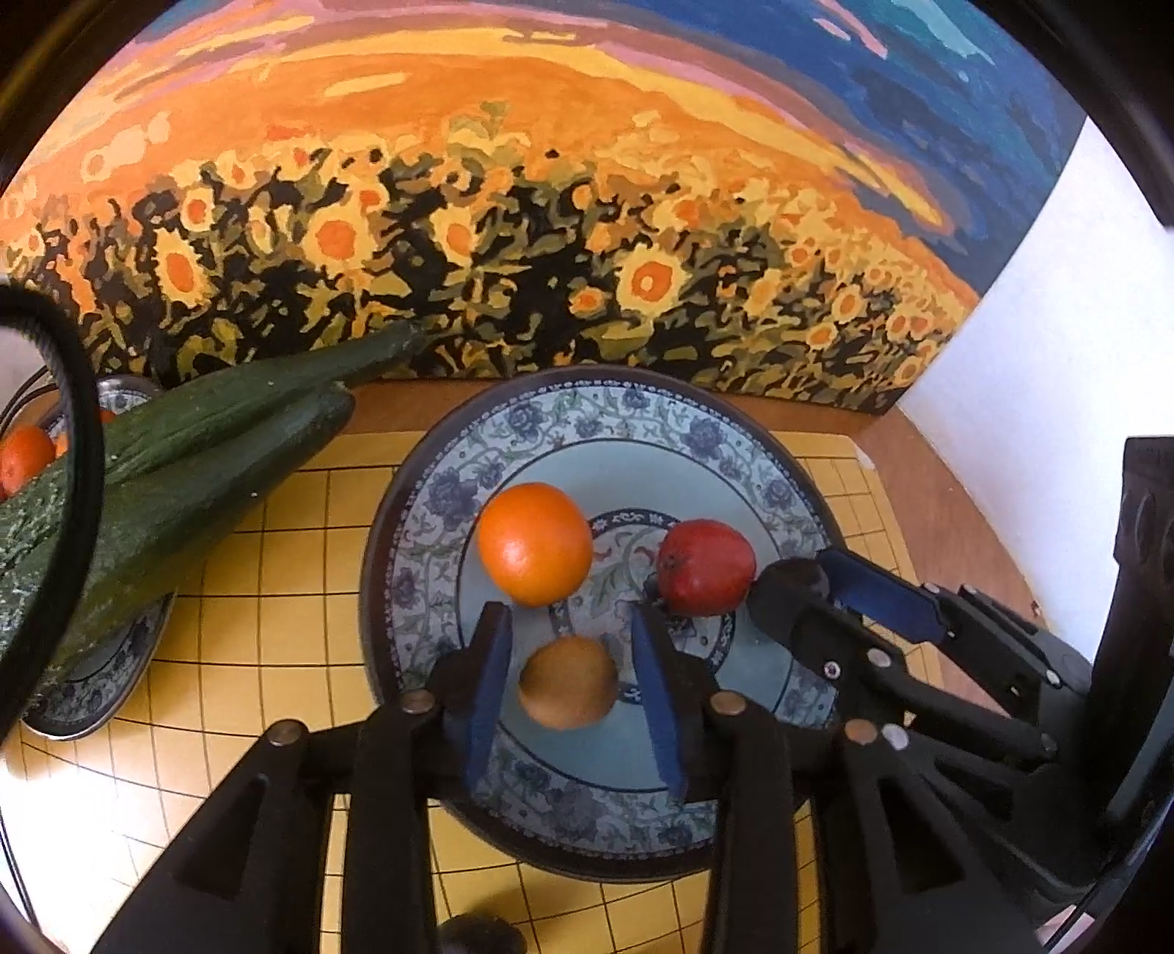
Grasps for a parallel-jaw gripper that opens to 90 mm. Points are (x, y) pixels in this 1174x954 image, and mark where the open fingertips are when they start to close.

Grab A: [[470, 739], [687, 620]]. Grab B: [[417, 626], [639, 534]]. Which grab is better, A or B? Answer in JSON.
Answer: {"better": "B", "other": "misses"}

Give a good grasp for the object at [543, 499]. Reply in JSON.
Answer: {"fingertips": [[448, 509], [608, 605]]}

